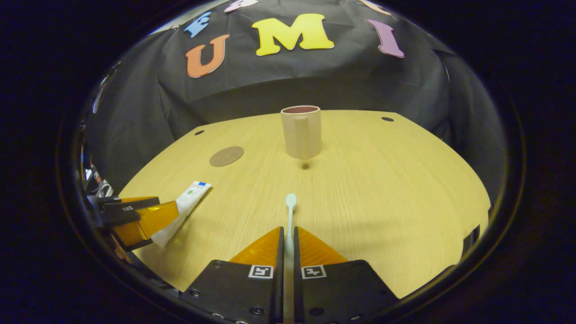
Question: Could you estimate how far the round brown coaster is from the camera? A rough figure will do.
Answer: 34 cm

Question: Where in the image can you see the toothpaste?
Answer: (191, 198)

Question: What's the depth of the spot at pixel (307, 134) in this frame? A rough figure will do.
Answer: 24 cm

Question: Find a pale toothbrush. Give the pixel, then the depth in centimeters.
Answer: (291, 202), 19 cm

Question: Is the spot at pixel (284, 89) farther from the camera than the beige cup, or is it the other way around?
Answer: the spot at pixel (284, 89)

